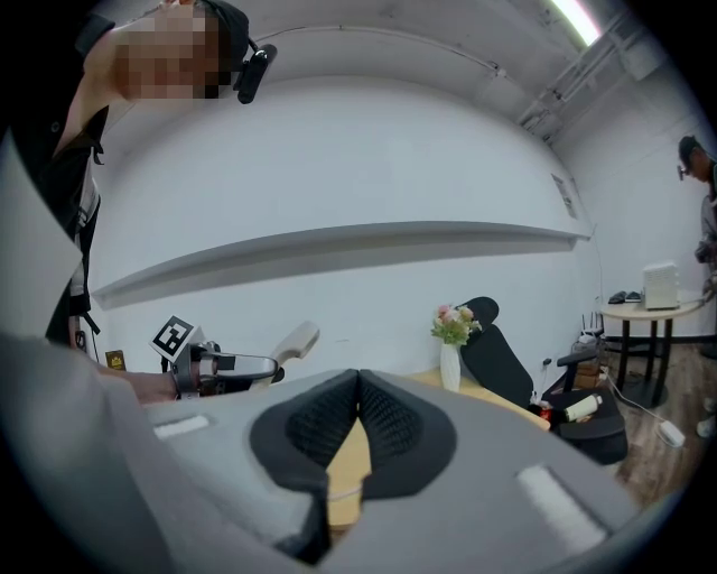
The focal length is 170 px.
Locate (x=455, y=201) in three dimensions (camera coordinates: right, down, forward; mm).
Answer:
(535, -473, 820)

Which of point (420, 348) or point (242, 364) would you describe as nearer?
point (242, 364)

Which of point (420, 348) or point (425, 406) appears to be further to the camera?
point (420, 348)

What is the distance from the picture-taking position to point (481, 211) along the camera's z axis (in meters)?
0.838

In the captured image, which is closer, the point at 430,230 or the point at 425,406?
the point at 425,406

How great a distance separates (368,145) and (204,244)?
1011 mm

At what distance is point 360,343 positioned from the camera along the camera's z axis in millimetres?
824

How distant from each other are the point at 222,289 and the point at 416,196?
3.747 ft

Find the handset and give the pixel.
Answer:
(295, 338)

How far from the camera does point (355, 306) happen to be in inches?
33.33

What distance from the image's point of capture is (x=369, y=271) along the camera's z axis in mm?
878

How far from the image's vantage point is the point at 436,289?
91.1cm

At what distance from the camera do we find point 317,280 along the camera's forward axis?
0.841 meters

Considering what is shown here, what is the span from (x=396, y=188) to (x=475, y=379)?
3.251ft

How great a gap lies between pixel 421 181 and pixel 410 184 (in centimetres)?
8.1

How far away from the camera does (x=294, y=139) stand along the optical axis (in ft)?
2.447

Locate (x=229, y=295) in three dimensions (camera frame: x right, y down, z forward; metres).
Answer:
(-0.702, 0.053, 0.778)

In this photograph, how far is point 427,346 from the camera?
2.824ft
